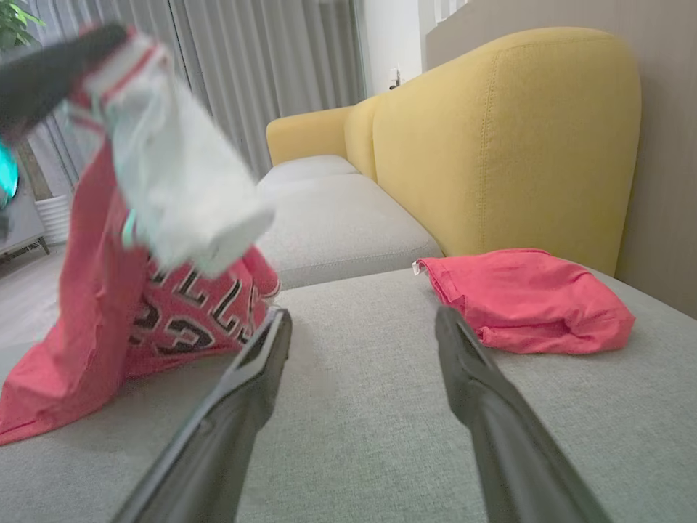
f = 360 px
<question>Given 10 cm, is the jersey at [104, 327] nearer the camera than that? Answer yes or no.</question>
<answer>no</answer>
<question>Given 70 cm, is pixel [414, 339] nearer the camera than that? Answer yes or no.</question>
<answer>yes</answer>
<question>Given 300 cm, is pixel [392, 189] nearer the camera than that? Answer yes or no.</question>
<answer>yes</answer>
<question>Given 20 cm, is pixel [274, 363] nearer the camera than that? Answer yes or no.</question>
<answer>yes</answer>
